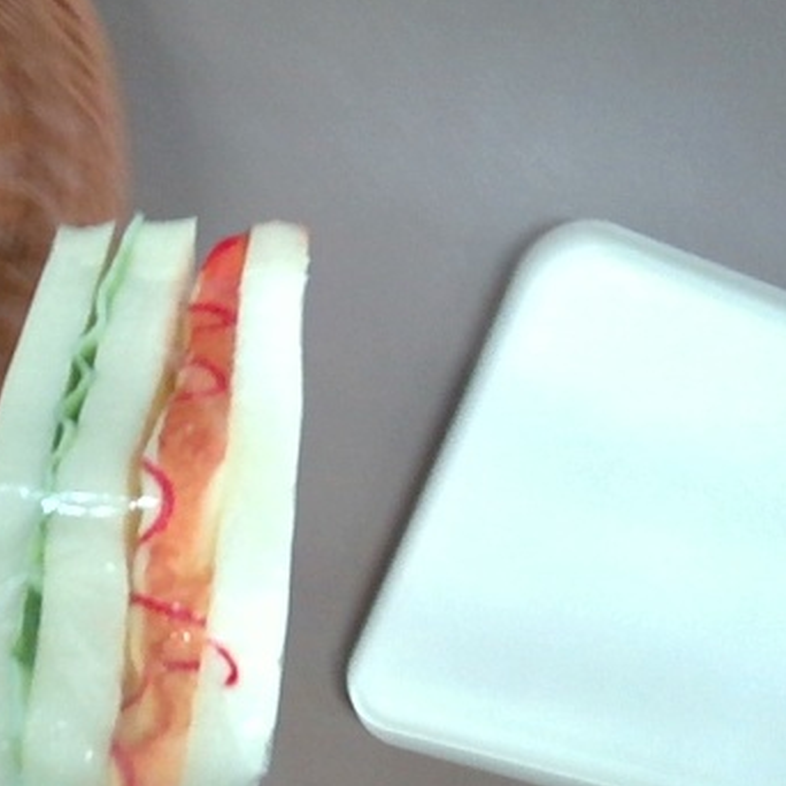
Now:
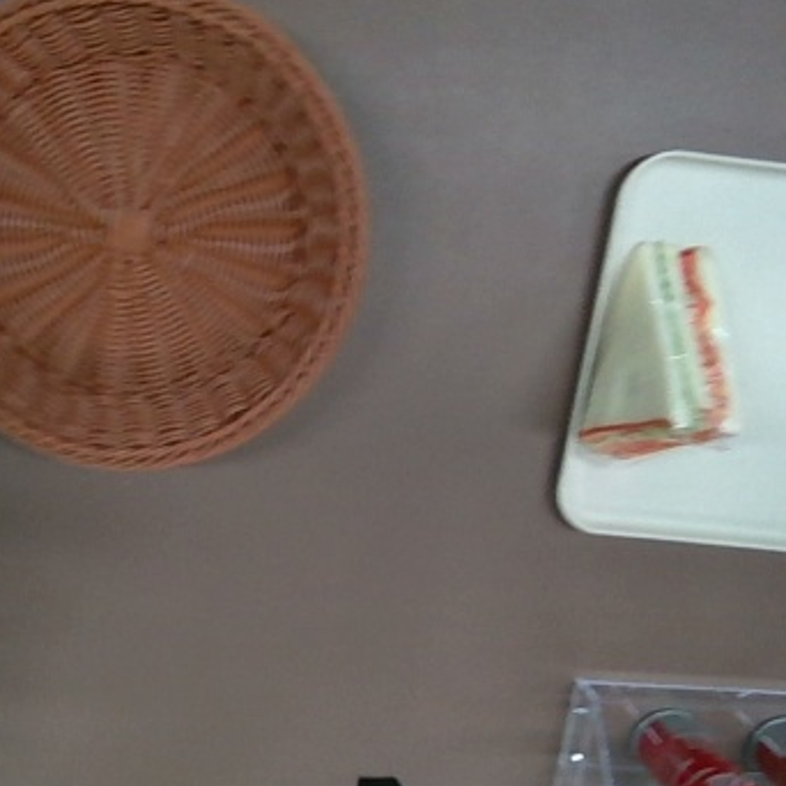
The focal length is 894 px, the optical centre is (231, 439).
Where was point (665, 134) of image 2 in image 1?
[599, 194]
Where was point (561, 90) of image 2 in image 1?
[467, 93]
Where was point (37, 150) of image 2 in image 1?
out of view
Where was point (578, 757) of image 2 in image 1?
out of view
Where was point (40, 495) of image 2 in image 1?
out of view
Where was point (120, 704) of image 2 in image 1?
out of view
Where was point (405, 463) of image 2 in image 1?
hidden
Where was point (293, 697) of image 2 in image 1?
out of view
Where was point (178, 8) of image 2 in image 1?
out of view
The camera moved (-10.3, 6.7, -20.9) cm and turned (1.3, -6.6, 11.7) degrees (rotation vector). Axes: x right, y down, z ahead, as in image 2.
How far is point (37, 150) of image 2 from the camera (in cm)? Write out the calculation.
Match in image 1: out of view, so can't triangulate
Depth by eye ≈ 57.2 cm
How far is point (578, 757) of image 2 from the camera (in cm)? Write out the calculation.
Match in image 1: out of view, so can't triangulate
Depth by eye ≈ 69.5 cm
